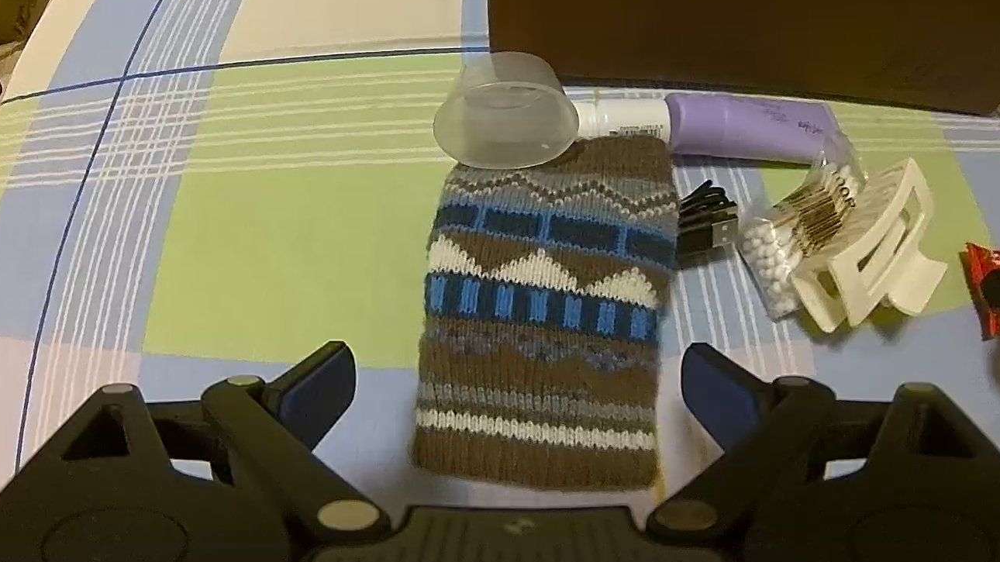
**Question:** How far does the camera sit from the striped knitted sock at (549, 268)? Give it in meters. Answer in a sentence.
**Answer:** Measured from the camera, the striped knitted sock at (549, 268) is 0.201 m away.

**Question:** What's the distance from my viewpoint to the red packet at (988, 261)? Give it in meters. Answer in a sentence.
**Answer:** In camera coordinates, the red packet at (988, 261) has a depth of 0.222 m.

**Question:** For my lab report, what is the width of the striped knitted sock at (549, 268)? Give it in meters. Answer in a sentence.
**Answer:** Edge to edge, the striped knitted sock at (549, 268) spans 0.084 m.

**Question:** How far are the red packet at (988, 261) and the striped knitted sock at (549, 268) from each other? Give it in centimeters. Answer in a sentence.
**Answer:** The striped knitted sock at (549, 268) lies at a distance from the red packet at (988, 261) of about 23.1 cm.

